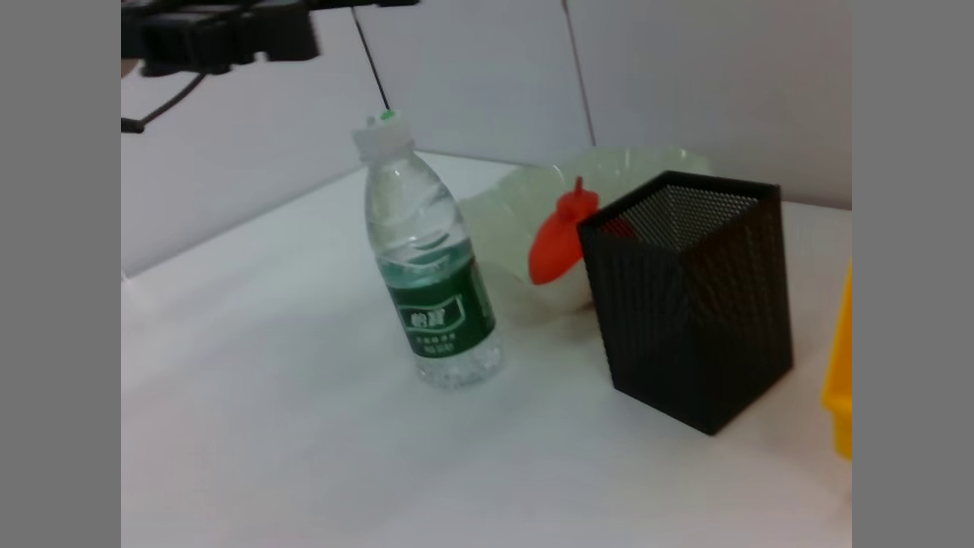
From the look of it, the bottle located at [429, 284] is 41.5 centimetres from the camera.
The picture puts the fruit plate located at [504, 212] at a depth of 60.1 centimetres.
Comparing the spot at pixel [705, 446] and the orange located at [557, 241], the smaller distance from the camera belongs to the spot at pixel [705, 446].
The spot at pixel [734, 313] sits 34.1 centimetres from the camera.
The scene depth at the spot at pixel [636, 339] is 36.7 centimetres.
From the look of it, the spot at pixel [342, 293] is 63.5 centimetres from the camera.
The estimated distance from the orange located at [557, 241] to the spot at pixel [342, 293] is 23.9 centimetres.
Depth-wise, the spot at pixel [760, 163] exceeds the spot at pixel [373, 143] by 17.5 centimetres.
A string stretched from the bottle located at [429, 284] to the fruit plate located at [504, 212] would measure 20.1 centimetres.
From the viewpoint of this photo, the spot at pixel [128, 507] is 44.4 centimetres away.
